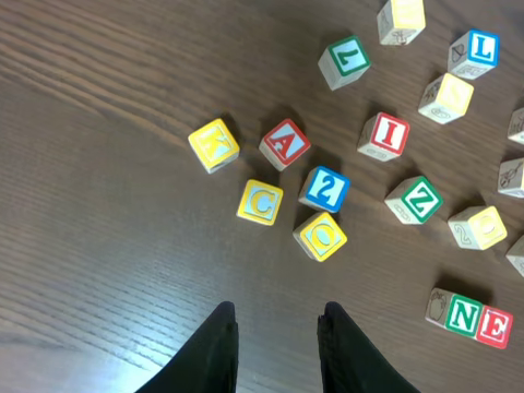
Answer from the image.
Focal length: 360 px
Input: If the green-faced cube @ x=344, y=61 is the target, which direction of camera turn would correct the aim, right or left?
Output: Right
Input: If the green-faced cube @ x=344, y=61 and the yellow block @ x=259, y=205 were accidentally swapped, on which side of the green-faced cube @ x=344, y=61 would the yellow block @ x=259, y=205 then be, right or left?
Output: Right
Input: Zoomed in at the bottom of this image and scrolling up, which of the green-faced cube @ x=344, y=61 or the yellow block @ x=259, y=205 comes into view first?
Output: The yellow block
